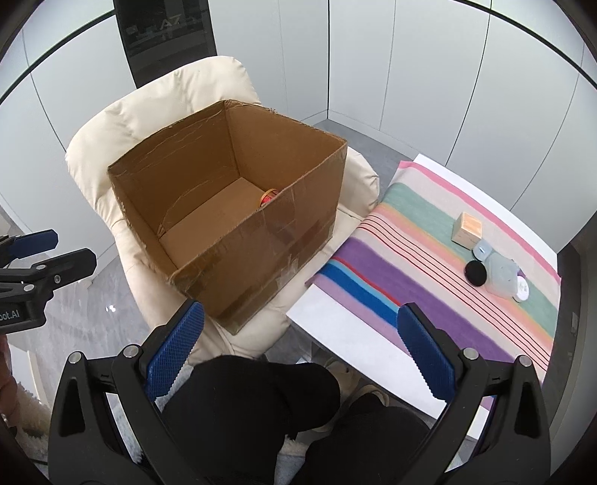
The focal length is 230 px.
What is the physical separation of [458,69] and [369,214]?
978mm

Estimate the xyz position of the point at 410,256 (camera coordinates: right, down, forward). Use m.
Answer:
(0.200, 0.026, 0.381)

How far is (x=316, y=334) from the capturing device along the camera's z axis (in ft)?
1.054

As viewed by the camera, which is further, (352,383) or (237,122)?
(352,383)

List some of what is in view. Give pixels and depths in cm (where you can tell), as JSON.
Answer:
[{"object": "black disc", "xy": [476, 272], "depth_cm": 34.2}, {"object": "table", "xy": [335, 330], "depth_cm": 32.3}, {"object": "wooden cube", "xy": [466, 228], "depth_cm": 35.6}, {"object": "pale container", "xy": [501, 277]}, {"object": "striped cloth", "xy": [410, 262], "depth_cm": 37.5}]

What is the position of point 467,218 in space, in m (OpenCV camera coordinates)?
(0.332, -0.045, 0.367)

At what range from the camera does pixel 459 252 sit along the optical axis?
0.378 metres

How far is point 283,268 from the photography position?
0.350 meters

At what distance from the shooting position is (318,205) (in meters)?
0.318

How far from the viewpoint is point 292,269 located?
1.260 feet

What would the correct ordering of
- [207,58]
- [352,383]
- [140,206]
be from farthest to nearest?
[352,383] > [207,58] > [140,206]

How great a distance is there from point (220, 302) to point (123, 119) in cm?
48.0

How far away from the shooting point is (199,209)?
1.671 ft

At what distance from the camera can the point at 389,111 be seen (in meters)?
1.128

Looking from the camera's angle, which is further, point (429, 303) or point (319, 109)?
point (319, 109)

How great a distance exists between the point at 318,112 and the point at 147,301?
5.073 ft

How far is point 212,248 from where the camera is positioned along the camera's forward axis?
19.7cm

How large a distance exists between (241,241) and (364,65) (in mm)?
1356
